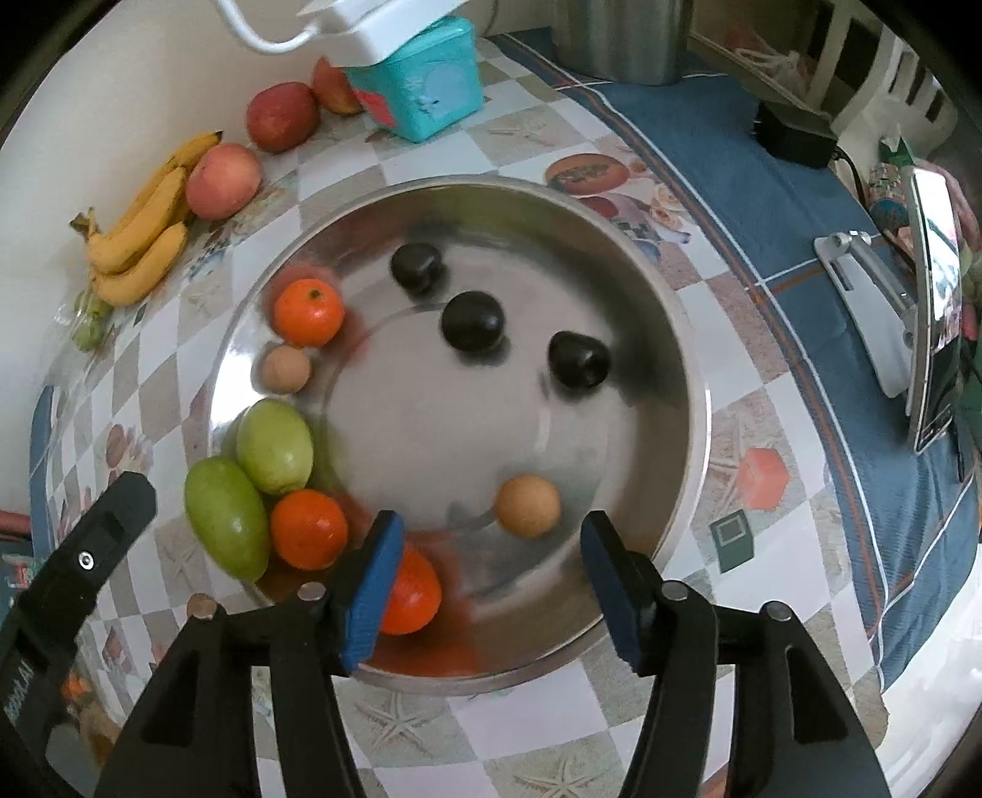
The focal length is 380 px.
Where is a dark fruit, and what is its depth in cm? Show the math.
Pixel: (577, 358)
Edge pixels: (547, 355), (609, 368)
Span in pixels = sqrt((609 - 547)^2 + (368 - 355)^2) = 63 px
Physical span: about 2.5 cm
Distance from the camera = focal length * physical span / span in pixels = 380 * 2.5 / 63 = 15.1 cm
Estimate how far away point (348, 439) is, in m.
0.174
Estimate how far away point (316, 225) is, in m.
0.167
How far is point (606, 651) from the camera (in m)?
0.136
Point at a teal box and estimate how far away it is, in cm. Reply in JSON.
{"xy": [431, 106], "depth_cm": 18.4}
